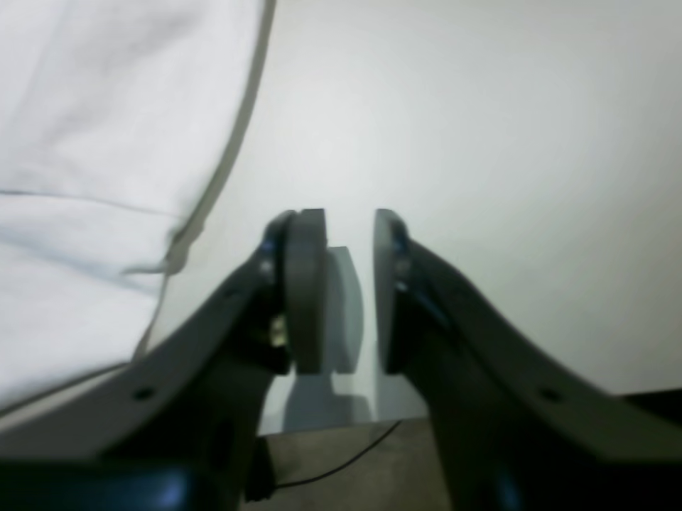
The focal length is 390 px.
> How far does the camera sit from point (405, 212)? Use meters. Answer in JSON.
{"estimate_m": 0.150}
> Now determine: point (336, 241) or point (419, 287), which is farther from the camera? Answer in JSON.
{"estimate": "point (336, 241)"}
> For this image, determine the depth of point (354, 287). Use meters. Answer in JSON.
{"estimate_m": 0.152}
> depth of point (475, 152)
Use meters. Answer in JSON.
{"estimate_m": 0.148}
